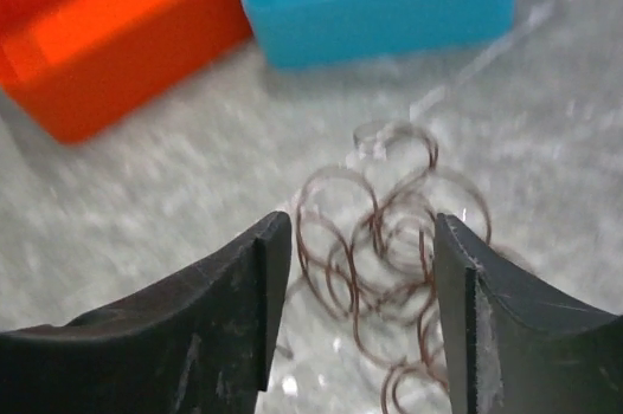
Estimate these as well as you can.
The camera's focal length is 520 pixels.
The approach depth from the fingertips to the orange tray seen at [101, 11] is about 31 centimeters.
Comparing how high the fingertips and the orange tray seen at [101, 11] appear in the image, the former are lower.
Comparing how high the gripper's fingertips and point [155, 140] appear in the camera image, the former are lower.
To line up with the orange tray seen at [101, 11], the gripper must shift left.
